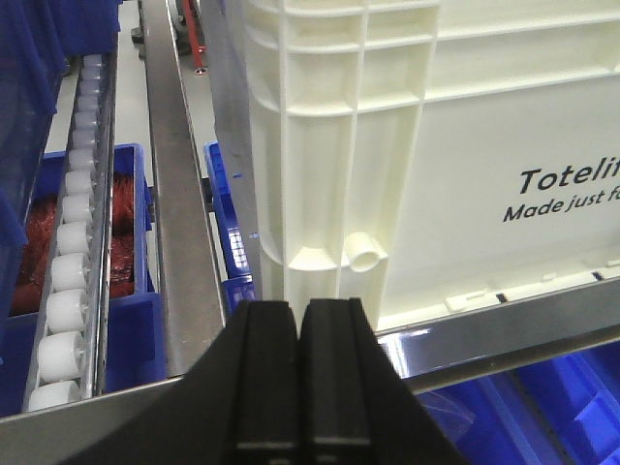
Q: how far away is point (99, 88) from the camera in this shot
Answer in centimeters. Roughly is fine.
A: 57 centimeters.
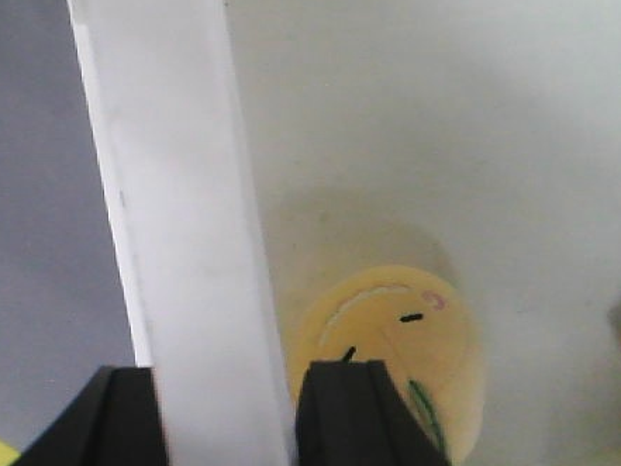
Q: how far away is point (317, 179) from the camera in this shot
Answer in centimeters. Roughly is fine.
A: 31 centimeters.
